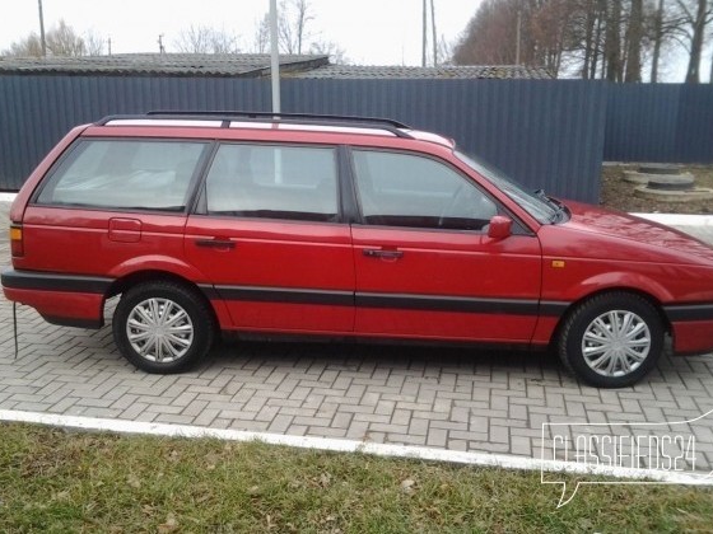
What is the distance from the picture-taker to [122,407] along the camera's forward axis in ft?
14.2

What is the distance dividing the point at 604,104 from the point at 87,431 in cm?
951

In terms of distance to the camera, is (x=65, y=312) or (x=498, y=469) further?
(x=65, y=312)

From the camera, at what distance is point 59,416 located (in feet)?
13.4

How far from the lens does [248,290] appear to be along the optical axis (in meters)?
4.64

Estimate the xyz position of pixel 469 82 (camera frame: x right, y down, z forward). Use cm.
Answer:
(186, -306, 1139)

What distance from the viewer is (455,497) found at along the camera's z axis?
329cm

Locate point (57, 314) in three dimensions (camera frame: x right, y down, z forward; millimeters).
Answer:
(-2086, 334, 4824)

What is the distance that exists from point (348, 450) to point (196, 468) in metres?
0.79

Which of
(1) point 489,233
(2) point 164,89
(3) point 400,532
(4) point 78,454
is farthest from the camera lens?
(2) point 164,89

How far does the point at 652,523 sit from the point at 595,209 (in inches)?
112

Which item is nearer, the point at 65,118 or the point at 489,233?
the point at 489,233

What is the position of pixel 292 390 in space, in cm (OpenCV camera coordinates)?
(-43, 82, 457)

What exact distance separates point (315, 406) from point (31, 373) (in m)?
2.11

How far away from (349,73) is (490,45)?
110ft

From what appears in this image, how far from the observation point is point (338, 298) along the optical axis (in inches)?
180

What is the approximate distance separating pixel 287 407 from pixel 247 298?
2.65 feet

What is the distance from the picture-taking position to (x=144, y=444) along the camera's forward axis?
3760 millimetres

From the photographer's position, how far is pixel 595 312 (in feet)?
14.6

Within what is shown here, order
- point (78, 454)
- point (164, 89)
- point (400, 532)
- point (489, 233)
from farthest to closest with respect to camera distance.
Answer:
point (164, 89)
point (489, 233)
point (78, 454)
point (400, 532)

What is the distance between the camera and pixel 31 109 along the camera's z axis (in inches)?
496

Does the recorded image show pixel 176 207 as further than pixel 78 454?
Yes

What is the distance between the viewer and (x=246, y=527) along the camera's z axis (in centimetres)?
311
